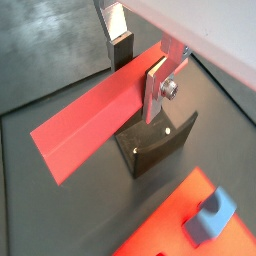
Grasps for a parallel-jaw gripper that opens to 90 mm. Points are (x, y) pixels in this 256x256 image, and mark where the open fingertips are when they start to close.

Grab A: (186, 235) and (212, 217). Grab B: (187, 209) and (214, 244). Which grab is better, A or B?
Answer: B

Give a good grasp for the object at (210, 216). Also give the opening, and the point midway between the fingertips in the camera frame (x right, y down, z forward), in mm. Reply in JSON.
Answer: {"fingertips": [[193, 202], [220, 242]], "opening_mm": 42, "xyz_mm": [100, 85, 191]}

